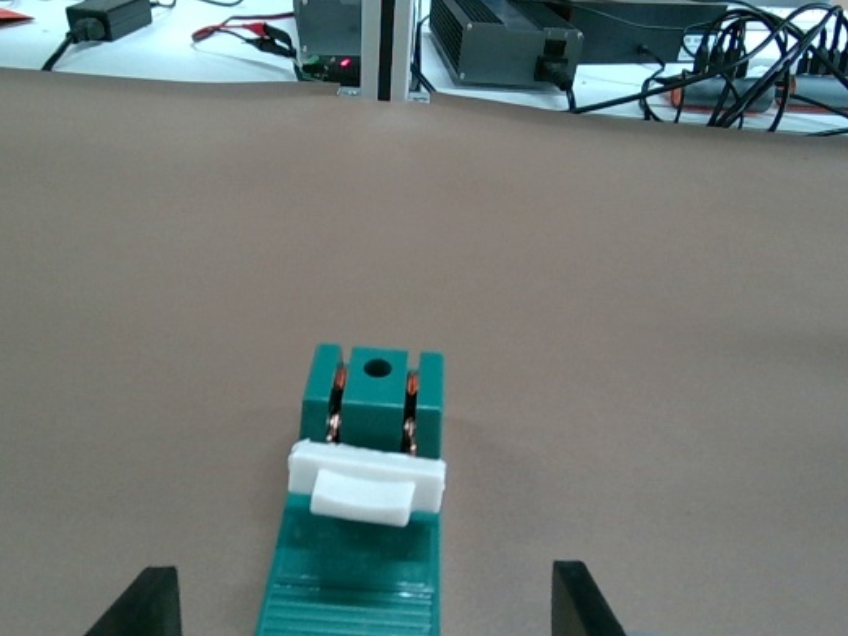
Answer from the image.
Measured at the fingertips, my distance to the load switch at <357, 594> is 0.017 m.
